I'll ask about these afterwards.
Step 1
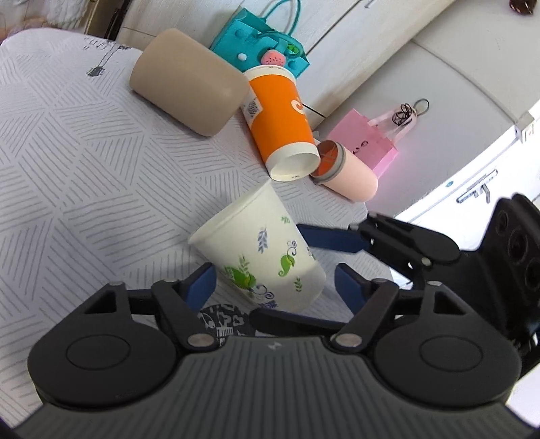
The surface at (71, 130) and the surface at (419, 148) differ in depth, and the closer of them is the surface at (71, 130).
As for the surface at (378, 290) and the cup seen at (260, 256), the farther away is the cup seen at (260, 256).
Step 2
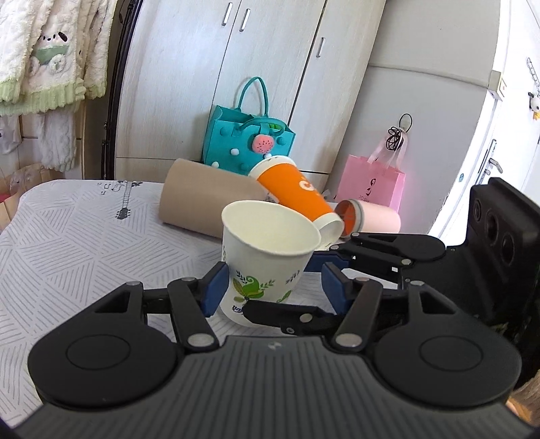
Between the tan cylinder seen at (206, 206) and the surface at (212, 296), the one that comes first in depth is the surface at (212, 296).
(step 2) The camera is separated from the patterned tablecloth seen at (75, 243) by 19 cm.
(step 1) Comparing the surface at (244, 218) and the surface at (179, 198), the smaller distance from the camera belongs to the surface at (244, 218).
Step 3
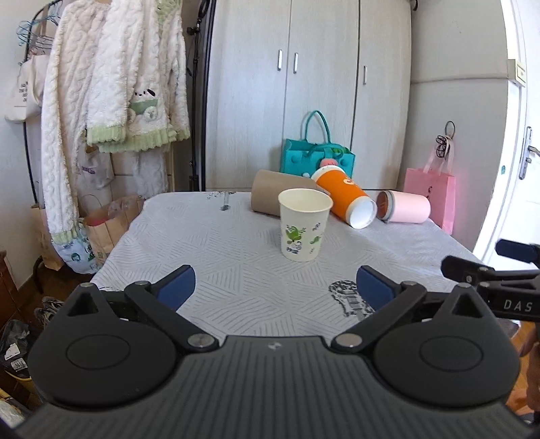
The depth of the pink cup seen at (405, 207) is 44 cm.
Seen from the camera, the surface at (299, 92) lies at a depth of 104 cm.
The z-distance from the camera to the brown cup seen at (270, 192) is 42 cm.
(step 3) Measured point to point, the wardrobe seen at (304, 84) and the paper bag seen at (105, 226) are 104 cm apart.
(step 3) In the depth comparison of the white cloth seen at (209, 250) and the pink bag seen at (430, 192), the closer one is the white cloth.
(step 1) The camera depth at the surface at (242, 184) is 25 cm.
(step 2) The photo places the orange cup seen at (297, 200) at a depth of 31 cm.
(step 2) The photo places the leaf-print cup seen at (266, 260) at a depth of 14 cm.
